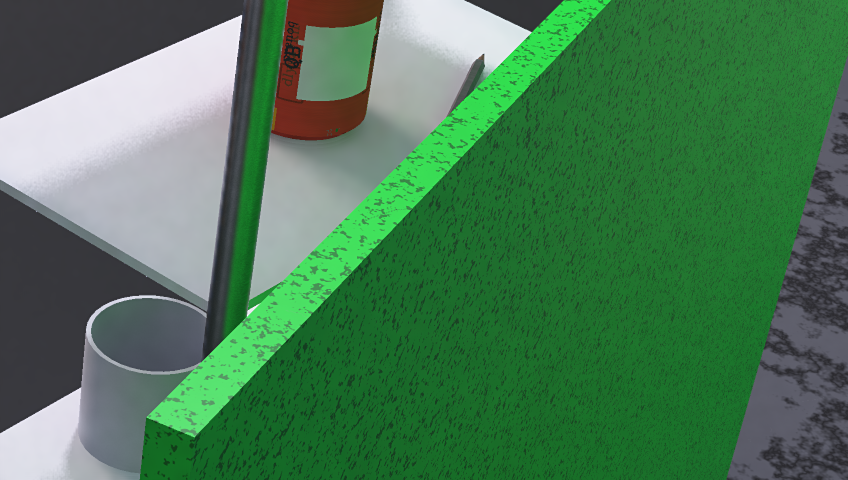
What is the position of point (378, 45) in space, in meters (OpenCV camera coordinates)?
(-0.029, -0.126, 1.431)

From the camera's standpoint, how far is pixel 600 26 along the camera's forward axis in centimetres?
115.1

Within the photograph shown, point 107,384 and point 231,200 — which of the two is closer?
point 231,200

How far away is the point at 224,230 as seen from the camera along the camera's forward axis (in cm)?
111.8

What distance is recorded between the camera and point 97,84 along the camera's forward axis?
4.378ft

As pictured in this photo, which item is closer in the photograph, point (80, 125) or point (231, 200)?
point (231, 200)

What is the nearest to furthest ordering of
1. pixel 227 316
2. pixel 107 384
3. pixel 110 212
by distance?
pixel 227 316 < pixel 110 212 < pixel 107 384

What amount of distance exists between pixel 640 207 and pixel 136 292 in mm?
389

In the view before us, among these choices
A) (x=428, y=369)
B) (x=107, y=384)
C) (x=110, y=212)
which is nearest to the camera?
(x=428, y=369)

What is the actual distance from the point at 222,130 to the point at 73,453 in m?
0.251

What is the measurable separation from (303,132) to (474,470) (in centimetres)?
22.7

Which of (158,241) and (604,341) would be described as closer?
(158,241)

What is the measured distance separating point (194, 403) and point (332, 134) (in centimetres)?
51.4

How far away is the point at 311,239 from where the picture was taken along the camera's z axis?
122.6 cm

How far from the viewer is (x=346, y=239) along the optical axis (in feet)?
3.027

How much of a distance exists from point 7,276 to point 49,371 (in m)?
0.115

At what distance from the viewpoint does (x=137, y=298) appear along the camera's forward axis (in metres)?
1.434

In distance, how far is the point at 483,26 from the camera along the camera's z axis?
1.476 m

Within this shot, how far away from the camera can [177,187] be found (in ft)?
4.103

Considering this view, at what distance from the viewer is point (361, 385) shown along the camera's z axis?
97.2 centimetres

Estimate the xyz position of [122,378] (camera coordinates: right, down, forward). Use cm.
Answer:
(-18.7, 8.6, 137.4)

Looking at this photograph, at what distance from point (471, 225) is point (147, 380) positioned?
38.6 centimetres

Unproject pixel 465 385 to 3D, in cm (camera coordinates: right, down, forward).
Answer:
(2.2, 7.5, 114.9)
